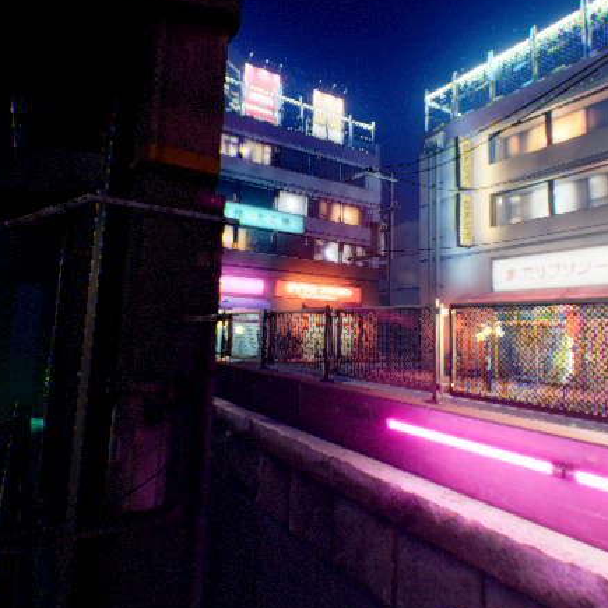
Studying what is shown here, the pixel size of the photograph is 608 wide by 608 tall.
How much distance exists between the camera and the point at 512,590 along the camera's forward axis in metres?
3.95

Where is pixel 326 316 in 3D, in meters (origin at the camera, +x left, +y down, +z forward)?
(-0.40, 0.19, 7.84)

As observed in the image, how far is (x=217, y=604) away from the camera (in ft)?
31.6

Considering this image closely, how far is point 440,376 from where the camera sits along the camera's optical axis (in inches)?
230

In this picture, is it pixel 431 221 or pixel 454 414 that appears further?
pixel 431 221

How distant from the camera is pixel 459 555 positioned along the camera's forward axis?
13.9ft

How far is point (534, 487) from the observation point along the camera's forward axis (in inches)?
164

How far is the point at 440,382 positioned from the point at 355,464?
1.50 m

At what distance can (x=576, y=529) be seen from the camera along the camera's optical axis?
12.6 feet

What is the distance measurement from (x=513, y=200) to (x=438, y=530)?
1914 cm

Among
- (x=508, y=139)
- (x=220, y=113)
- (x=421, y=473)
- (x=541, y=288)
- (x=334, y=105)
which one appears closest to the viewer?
(x=421, y=473)

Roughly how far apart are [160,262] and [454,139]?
17627 mm

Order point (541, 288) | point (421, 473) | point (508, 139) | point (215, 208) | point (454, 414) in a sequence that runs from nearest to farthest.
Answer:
point (454, 414) → point (421, 473) → point (215, 208) → point (541, 288) → point (508, 139)

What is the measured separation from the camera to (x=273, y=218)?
2956cm

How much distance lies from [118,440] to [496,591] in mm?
4648

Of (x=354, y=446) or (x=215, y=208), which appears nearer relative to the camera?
(x=354, y=446)

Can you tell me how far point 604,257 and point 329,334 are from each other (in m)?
13.6

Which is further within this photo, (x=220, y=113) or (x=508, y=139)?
(x=508, y=139)

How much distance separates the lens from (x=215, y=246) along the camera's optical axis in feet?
22.7

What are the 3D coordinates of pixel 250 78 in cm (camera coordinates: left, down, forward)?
(378, -1620, 3102)

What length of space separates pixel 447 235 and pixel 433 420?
18.5 meters

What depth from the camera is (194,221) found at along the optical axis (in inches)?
331

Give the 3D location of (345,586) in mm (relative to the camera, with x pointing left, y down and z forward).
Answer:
(-549, 3559, 5978)
